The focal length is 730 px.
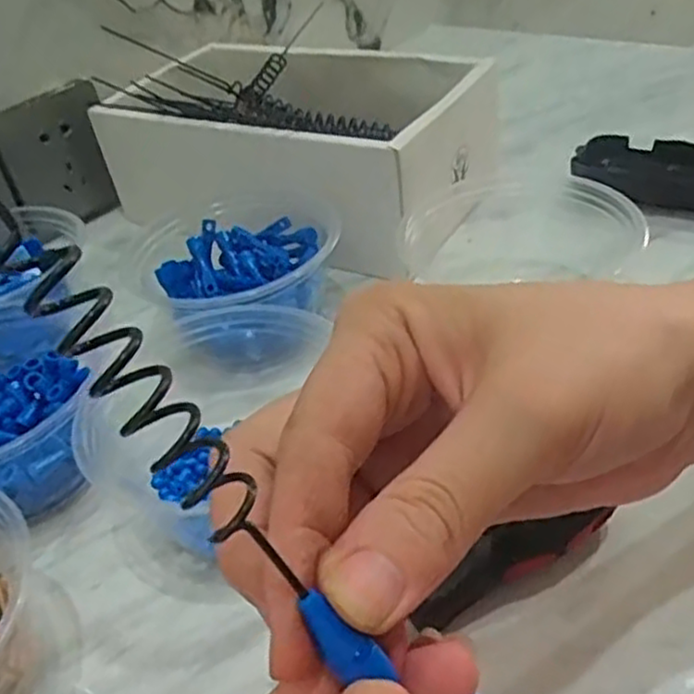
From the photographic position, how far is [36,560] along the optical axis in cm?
31.2

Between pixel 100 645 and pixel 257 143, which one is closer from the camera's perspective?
pixel 100 645

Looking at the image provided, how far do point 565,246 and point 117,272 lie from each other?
28.7cm

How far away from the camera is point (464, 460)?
0.484 feet

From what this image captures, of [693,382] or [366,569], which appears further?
[693,382]

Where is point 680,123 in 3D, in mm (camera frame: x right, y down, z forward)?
(254, -170, 556)

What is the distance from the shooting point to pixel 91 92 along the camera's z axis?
20.09 inches

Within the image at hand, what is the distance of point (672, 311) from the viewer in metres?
0.179

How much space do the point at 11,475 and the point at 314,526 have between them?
0.209 metres

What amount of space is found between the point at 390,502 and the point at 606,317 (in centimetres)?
6.8

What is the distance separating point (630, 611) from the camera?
267 millimetres

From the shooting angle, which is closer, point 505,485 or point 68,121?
point 505,485

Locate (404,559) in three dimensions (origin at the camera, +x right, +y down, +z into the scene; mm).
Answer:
(11, 41, 141)

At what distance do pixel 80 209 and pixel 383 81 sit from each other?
242 millimetres

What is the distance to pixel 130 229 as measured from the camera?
1.739 feet

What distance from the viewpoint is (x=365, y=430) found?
0.162 meters

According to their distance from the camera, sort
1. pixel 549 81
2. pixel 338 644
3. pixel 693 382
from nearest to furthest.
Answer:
pixel 338 644 < pixel 693 382 < pixel 549 81

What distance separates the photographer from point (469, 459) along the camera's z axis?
0.148 m

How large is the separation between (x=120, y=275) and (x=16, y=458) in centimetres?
19.7

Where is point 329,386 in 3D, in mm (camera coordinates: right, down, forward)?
(-4, 9, 162)

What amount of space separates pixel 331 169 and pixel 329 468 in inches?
11.26

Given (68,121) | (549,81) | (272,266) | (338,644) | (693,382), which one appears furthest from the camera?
(549,81)

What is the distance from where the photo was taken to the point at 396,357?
0.173 m
